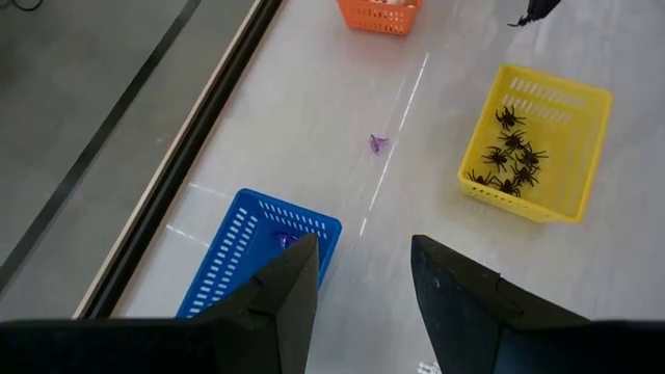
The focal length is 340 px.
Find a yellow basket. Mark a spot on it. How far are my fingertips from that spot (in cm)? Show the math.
Where the fingertips would meet: at (366, 249), depth ≈ 11.0 cm
Yellow basket: at (564, 107), depth ≈ 36.5 cm
Ahead = object depth − fingertip depth = 36.5 − 11.0 = 25.5 cm
Right of the fingertips ≈ 24.1 cm
Down from the fingertips ≈ -11.0 cm
Distance = √(ahead² + right² + down²) = √(25.5² + 24.1² + (-11.0)²) = 36.8 cm
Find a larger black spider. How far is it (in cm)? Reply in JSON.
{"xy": [509, 119], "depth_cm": 39.3}
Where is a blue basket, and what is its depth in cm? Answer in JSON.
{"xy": [262, 216], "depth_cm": 37.5}
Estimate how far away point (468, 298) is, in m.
0.07
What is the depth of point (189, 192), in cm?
41.2
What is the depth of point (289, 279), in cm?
7.3
